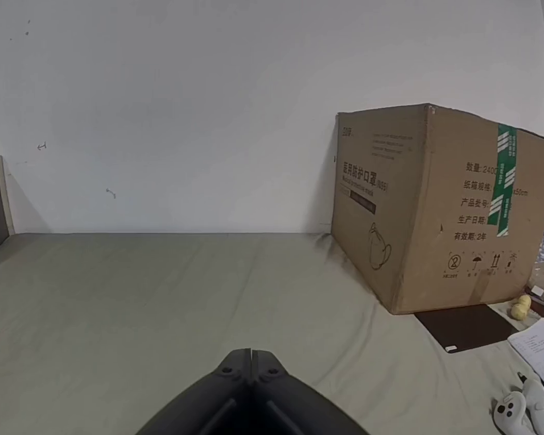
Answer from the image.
Distance of the spot at pixel column 325, row 23 from the lens, in cm? Reply in plain English.
Answer: The camera is 100.4 centimetres from the spot at pixel column 325, row 23.
What's the depth to the spot at pixel column 195, row 117, in cm? Reply in plain English.
Answer: 106.3 centimetres, roughly.
Can you tell if the spot at pixel column 331, row 21 is more than 200 centimetres away from the camera?
Answer: nope
In this photo, does the spot at pixel column 345, row 233 lie less than 50 centimetres from the point the shot was taken from?
Answer: nope
Taking depth into account, what's the distance between the spot at pixel column 160, row 233 and the spot at pixel column 325, row 23, in cm? Reply in plain English.
Answer: About 108.5 centimetres.
camera to the spot at pixel column 160, row 233 distance pls
(Unit: cm) Reply in plain English.
Answer: Estimated at 113.5 centimetres.
Given 200 centimetres, is the spot at pixel column 350, row 70 nearer the camera than that?
Answer: yep
